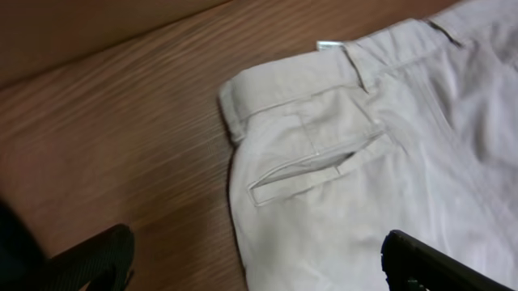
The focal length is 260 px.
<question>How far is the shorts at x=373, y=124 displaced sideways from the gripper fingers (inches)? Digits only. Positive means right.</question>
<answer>4.5</answer>
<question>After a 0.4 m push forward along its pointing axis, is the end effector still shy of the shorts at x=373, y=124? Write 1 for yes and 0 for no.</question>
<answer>0</answer>
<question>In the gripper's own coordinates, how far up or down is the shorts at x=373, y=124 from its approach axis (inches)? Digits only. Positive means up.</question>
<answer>-0.9</answer>
